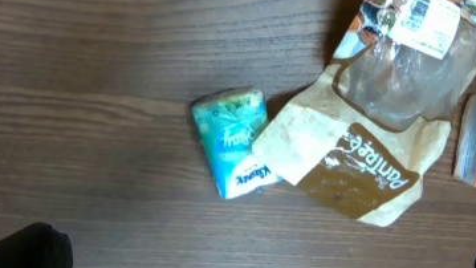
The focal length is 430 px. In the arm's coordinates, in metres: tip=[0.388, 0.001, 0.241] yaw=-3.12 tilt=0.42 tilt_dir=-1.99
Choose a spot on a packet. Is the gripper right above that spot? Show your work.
Packet: pixel (231, 114)
Spot straight below the gripper: (211, 123)
Offset right in the picture: about 0.014 m
Offset up in the picture: about 0.006 m
Picture right, in the arm's axes = (cos(yaw), sin(yaw)) = (cos(-3.12), sin(-3.12)) = (-1.000, -0.022)
Picture up, in the arm's axes = (-sin(yaw), cos(yaw)) = (0.022, -1.000)
Move = offset right * picture right + offset up * picture up = 0.014 * (-1.000, -0.022) + 0.006 * (0.022, -1.000) = (-0.014, -0.006) m
Target = tip + move = (0.388, 0.001) + (-0.014, -0.006) = (0.374, -0.005) m
Length of the move = sqrt((-0.014)^2 + (-0.006)^2) = 0.015 m
Lined up (within 0.02 m)? 0.015 < 0.02, so yes
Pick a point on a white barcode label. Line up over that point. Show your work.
White barcode label: pixel (428, 17)
Spot straight below the gripper: (211, 123)
Offset right in the picture: about 0.144 m
Offset up in the picture: about 0.076 m
Picture right, in the arm's axes = (cos(yaw), sin(yaw)) = (cos(-3.12), sin(-3.12)) = (-1.000, -0.022)
Picture up, in the arm's axes = (-sin(yaw), cos(yaw)) = (0.022, -1.000)
Move = offset right * picture right + offset up * picture up = 0.144 * (-1.000, -0.022) + 0.076 * (0.022, -1.000) = (-0.142, -0.079) m
Target = tip + move = (0.388, 0.001) + (-0.142, -0.079) = (0.246, -0.078) m
Length of the move = sqrt((-0.142)^2 + (-0.079)^2) = 0.162 m
Lined up before the move (within 0.02 m)? 0.162 >= 0.02, so no
